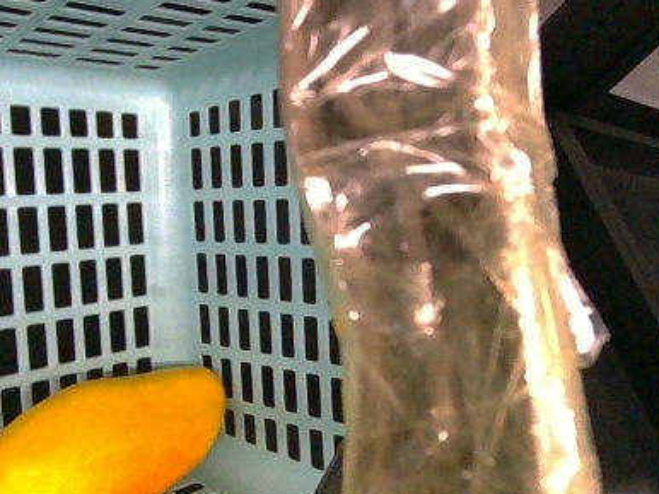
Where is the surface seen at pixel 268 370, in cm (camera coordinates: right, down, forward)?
(-2.9, 5.8, 32.5)

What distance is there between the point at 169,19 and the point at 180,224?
0.11 metres

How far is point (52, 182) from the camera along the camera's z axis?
30.9 cm

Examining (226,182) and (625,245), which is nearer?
(226,182)

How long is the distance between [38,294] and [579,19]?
2.951 ft

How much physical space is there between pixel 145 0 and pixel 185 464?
19.9cm

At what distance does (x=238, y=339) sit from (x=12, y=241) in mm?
111

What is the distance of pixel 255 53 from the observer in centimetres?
30.4

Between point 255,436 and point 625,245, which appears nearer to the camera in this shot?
point 255,436

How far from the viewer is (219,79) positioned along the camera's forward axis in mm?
322

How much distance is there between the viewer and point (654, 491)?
2.527ft

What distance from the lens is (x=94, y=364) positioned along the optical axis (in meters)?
0.32

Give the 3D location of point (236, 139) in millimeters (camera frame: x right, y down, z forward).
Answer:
(-43, -50, 319)

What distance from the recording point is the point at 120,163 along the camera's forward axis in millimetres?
329

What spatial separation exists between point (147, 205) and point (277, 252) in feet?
0.26

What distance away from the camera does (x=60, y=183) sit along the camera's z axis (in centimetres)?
31.2

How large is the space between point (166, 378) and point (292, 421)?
67 millimetres

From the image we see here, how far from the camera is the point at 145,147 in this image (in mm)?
336

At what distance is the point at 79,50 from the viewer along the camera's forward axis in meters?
0.28

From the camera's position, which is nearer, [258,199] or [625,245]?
[258,199]

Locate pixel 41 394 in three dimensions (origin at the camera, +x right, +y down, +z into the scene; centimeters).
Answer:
(-13.1, 6.7, 31.3)
